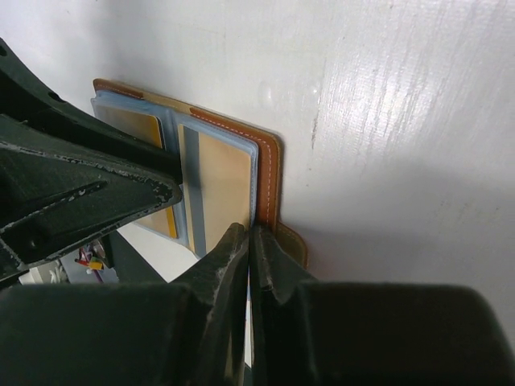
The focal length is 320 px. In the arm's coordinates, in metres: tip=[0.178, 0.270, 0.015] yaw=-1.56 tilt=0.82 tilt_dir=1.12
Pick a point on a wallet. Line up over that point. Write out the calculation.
Wallet: at (231, 158)
Going straight down, the gripper lands at: (262, 222)
Error right in the image ≈ -0.013 m
Error up in the image ≈ 0.032 m
Image right, in the arm's axes = (cos(yaw), sin(yaw)) = (cos(-1.56), sin(-1.56)) = (0.011, -1.000)
Image up, in the arm's axes = (-sin(yaw), cos(yaw)) = (1.000, 0.011)
Move = error right × image right + error up × image up = -0.013 × (0.011, -1.000) + 0.032 × (1.000, 0.011) = (0.032, 0.013) m
Target = tip + move = (0.178, 0.270) + (0.032, 0.013) = (0.210, 0.283) m
Length of the move = √(0.032² + 0.013²) = 0.035 m
Lined up before moving (within 0.02 m)? 0.035 ≥ 0.02, so no
